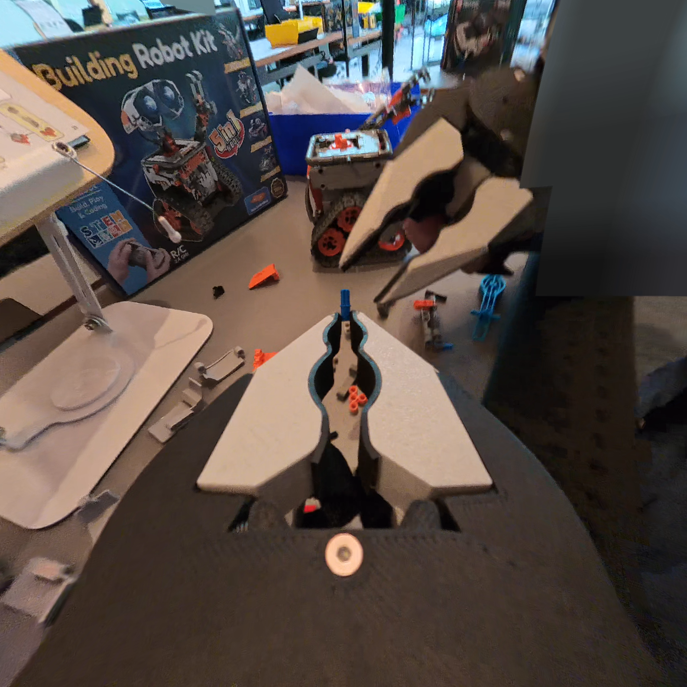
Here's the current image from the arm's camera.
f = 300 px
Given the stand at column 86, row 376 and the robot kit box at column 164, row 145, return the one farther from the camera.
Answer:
robot kit box
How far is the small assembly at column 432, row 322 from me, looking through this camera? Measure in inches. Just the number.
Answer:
11.7
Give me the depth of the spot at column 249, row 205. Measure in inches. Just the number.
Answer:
19.2
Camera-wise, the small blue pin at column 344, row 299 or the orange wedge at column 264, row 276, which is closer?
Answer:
small blue pin
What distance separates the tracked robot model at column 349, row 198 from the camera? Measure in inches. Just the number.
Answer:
13.6
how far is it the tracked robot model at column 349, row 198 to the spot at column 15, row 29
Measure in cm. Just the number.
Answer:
735.6
